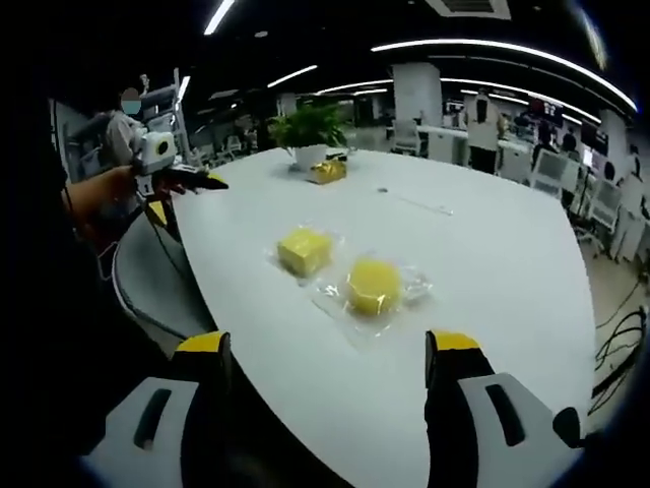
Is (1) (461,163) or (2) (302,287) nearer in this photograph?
(2) (302,287)

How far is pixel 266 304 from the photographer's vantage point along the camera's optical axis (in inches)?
13.04

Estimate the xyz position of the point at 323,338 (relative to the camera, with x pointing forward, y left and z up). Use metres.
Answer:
(0.269, 0.004, -0.130)

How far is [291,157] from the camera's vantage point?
1.424 metres

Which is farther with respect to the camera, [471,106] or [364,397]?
[471,106]

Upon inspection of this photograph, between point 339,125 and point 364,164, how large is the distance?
0.766 ft

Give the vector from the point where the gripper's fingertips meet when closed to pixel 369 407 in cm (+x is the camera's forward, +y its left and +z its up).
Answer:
(5.1, -3.5, -12.5)

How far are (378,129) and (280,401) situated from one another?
5780 millimetres

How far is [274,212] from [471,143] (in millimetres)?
2544

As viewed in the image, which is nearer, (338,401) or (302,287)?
(338,401)

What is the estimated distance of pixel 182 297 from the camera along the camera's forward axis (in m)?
0.323

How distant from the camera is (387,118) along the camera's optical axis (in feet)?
15.798

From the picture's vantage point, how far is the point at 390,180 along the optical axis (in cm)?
76.4

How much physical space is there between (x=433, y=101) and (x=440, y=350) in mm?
5909

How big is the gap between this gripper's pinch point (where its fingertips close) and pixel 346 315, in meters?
0.177

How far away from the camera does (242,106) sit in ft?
14.728

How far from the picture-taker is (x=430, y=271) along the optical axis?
343 millimetres

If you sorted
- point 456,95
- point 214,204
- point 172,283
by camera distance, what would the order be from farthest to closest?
point 456,95
point 214,204
point 172,283

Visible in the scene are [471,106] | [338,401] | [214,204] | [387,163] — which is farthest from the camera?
[471,106]

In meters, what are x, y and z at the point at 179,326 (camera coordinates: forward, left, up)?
(0.220, 0.196, -0.114)

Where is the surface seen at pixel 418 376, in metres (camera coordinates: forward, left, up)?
(0.198, -0.108, -0.158)

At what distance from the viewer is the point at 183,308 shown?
0.288 meters

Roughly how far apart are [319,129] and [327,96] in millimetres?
5290

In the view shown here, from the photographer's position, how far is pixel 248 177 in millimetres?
1116

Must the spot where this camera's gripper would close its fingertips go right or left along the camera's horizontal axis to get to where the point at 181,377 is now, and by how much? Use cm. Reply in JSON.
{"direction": "left", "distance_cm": 6.9}

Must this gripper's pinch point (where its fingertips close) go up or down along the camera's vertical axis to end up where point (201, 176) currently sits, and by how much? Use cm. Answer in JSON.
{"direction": "up", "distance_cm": 17.4}

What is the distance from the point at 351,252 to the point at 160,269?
39.1 centimetres
